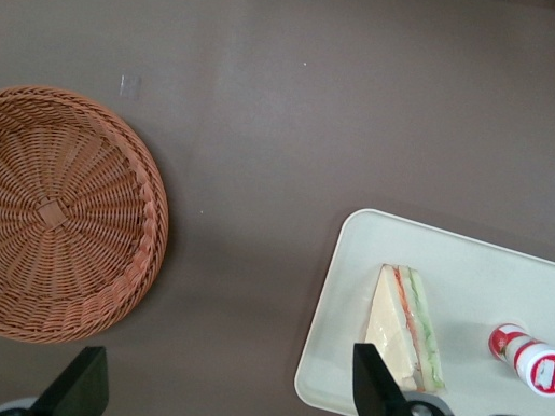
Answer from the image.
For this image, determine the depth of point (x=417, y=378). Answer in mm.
~444 millimetres
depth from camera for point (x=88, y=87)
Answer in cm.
~50.1 centimetres
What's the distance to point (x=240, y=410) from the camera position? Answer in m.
~0.548 metres
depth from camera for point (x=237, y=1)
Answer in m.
~0.499 metres
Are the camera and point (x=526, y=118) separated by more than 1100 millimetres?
No
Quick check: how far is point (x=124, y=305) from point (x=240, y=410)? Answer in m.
~0.213 metres
